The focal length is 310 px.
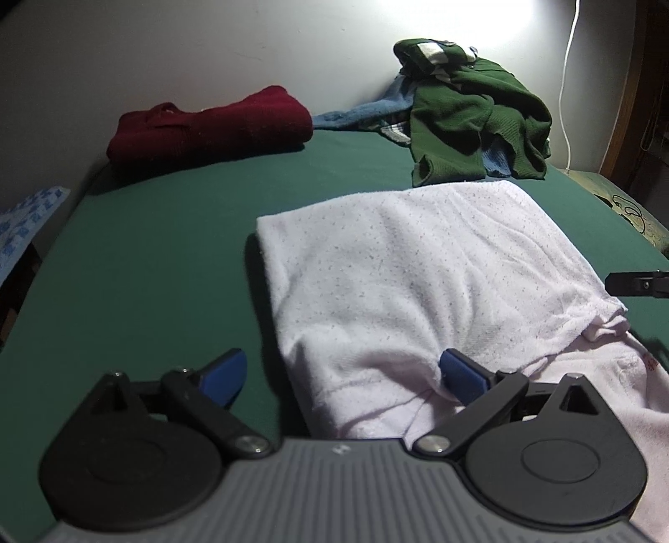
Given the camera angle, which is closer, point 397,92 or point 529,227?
point 529,227

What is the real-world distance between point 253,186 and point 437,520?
321 millimetres

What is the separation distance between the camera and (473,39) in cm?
51.9

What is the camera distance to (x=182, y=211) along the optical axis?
0.27 metres

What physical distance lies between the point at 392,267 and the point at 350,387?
0.09 meters

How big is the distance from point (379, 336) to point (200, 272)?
0.451ft

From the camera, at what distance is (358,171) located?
1.140 ft

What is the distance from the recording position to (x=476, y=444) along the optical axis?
0.06m

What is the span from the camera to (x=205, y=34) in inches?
14.65

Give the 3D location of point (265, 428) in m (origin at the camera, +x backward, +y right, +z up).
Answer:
(-0.132, -0.037, -0.071)

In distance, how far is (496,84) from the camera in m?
0.38

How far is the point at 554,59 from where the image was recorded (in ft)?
1.95

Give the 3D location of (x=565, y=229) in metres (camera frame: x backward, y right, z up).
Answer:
(-0.293, 0.256, 0.057)

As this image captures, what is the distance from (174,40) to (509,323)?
0.61m

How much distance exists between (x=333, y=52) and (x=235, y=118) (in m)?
0.29

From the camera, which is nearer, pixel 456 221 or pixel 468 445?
pixel 468 445

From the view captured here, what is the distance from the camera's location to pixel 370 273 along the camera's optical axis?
7.31 inches

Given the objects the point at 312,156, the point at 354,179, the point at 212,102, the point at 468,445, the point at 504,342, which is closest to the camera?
the point at 468,445

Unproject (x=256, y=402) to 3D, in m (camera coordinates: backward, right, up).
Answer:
(-0.142, -0.044, -0.061)

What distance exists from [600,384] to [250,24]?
2.137 feet

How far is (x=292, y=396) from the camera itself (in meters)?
0.15

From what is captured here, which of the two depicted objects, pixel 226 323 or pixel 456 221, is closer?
pixel 226 323

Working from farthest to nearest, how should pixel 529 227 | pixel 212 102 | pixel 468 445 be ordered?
pixel 212 102 → pixel 529 227 → pixel 468 445
